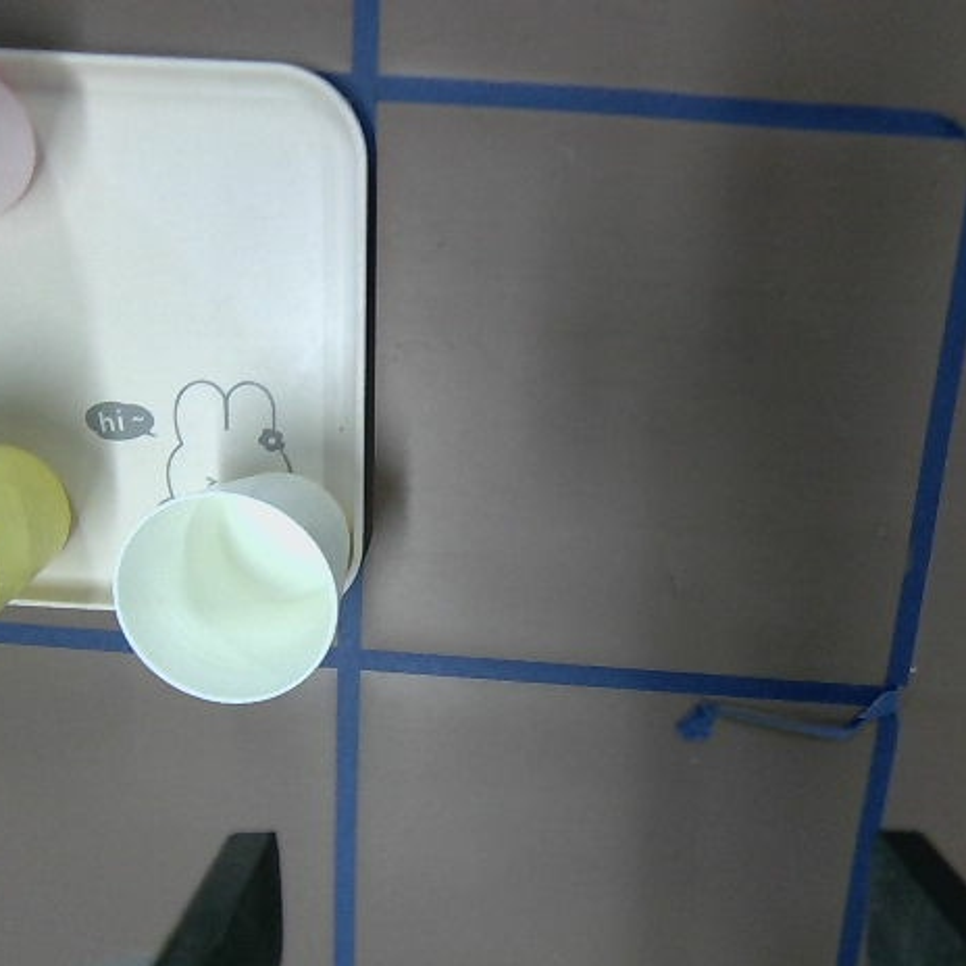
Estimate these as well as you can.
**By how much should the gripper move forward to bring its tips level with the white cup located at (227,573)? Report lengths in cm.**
Roughly 25.2 centimetres.

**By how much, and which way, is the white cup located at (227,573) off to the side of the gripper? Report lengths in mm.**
About 134 millimetres left.

